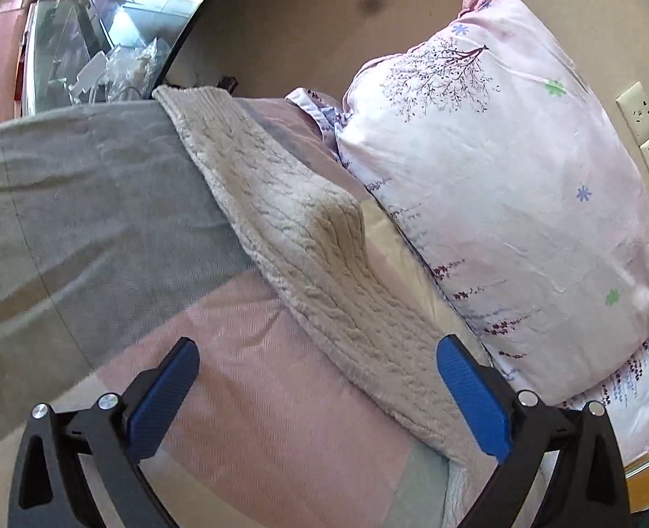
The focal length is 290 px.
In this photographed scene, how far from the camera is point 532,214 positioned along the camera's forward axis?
0.765 ft

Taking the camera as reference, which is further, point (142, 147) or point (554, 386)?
point (554, 386)

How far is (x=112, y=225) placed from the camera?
116 millimetres

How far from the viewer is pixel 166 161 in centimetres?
15.9

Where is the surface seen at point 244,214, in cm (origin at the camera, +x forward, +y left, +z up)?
(16.5, 4.8, 2.9)

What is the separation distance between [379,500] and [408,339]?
132mm

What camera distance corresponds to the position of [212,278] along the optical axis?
14.6 centimetres

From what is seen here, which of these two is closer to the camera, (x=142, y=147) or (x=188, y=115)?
(x=142, y=147)

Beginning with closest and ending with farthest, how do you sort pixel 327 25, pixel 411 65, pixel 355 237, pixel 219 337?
pixel 219 337
pixel 355 237
pixel 411 65
pixel 327 25

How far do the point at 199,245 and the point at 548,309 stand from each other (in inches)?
13.71

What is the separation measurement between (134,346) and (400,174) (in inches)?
11.06

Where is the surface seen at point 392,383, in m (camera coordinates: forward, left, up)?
(0.183, -0.047, -0.083)

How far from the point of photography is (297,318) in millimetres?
164

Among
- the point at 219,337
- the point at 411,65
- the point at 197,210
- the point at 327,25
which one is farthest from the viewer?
the point at 327,25

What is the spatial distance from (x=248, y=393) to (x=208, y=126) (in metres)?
0.19

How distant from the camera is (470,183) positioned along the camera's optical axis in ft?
0.84

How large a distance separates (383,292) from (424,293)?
0.08 metres

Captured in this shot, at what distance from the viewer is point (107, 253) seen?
0.359 feet

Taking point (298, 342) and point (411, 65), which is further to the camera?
point (411, 65)

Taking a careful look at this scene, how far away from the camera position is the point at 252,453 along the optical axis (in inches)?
4.36

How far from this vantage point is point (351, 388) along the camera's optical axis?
0.559ft

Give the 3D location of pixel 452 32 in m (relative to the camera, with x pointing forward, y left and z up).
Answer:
(0.245, -0.162, 0.290)

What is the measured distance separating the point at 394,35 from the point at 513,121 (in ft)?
2.31
